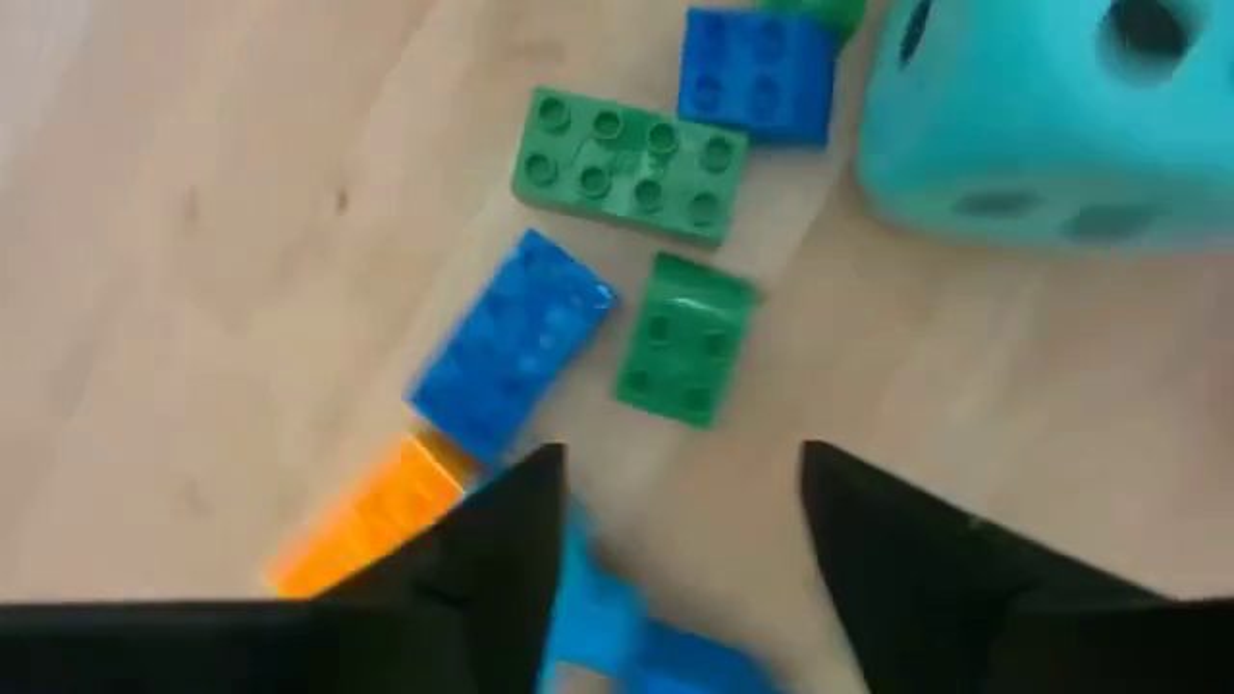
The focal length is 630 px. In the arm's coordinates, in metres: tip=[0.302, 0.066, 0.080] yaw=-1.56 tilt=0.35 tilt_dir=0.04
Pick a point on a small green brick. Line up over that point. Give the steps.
Small green brick: at (679, 336)
Spot straight below the gripper: (660, 417)
Error right in the picture ≈ 0.005 m
Error up in the picture ≈ 0.024 m
Picture right, in the arm's axes = (cos(yaw), sin(yaw)) = (cos(-1.56), sin(-1.56)) = (0.011, -1.000)
Picture up, in the arm's axes = (-sin(yaw), cos(yaw)) = (1.000, 0.011)
Move = error right × picture right + error up × picture up = 0.005 × (0.011, -1.000) + 0.024 × (1.000, 0.011) = (0.024, -0.005) m
Target = tip + move = (0.302, 0.066) + (0.024, -0.005) = (0.326, 0.061) m
Distance to move = √(0.024² + (-0.005)²) = 0.025 m
Lined up before the move (within 0.02 m)? 0.025 ≥ 0.02, so no
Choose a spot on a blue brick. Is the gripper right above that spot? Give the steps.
Blue brick: at (511, 347)
Spot straight below the gripper: (660, 417)
Error right in the picture ≈ -0.044 m
Error up in the picture ≈ 0.021 m
Picture right, in the arm's axes = (cos(yaw), sin(yaw)) = (cos(-1.56), sin(-1.56)) = (0.011, -1.000)
Picture up, in the arm's axes = (-sin(yaw), cos(yaw)) = (1.000, 0.011)
Move = error right × picture right + error up × picture up = -0.044 × (0.011, -1.000) + 0.021 × (1.000, 0.011) = (0.021, 0.044) m
Target = tip + move = (0.302, 0.066) + (0.021, 0.044) = (0.323, 0.110) m
Distance to move = √(0.021² + 0.044²) = 0.049 m
Lined up (within 0.02 m)? 0.049 ≥ 0.02, so no
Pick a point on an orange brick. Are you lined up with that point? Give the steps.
Orange brick: at (369, 519)
Spot straight below the gripper: (660, 417)
Error right in the picture ≈ -0.088 m
Error up in the picture ≈ -0.030 m
Picture right, in the arm's axes = (cos(yaw), sin(yaw)) = (cos(-1.56), sin(-1.56)) = (0.011, -1.000)
Picture up, in the arm's axes = (-sin(yaw), cos(yaw)) = (1.000, 0.011)
Move = error right × picture right + error up × picture up = -0.088 × (0.011, -1.000) + (-0.030) × (1.000, 0.011) = (-0.031, 0.088) m
Target = tip + move = (0.302, 0.066) + (-0.031, 0.088) = (0.271, 0.154) m
Distance to move = √((-0.031)² + 0.088²) = 0.093 m
Lined up (within 0.02 m)? 0.093 ≥ 0.02, so no
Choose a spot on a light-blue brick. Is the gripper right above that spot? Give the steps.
Light-blue brick: at (608, 627)
Spot straight below the gripper: (660, 417)
Error right in the picture ≈ -0.017 m
Error up in the picture ≈ -0.062 m
Picture right, in the arm's axes = (cos(yaw), sin(yaw)) = (cos(-1.56), sin(-1.56)) = (0.011, -1.000)
Picture up, in the arm's axes = (-sin(yaw), cos(yaw)) = (1.000, 0.011)
Move = error right × picture right + error up × picture up = -0.017 × (0.011, -1.000) + (-0.062) × (1.000, 0.011) = (-0.062, 0.016) m
Target = tip + move = (0.302, 0.066) + (-0.062, 0.016) = (0.240, 0.082) m
Distance to move = √((-0.062)² + 0.016²) = 0.064 m
Lined up (within 0.02 m)? 0.064 ≥ 0.02, so no
